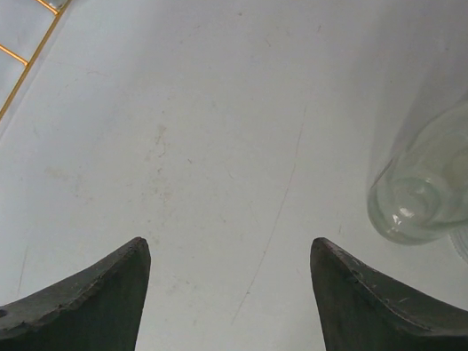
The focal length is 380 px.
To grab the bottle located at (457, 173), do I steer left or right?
The bottle located at (457, 173)? right.
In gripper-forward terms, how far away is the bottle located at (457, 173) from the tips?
Approx. 0.093 metres.
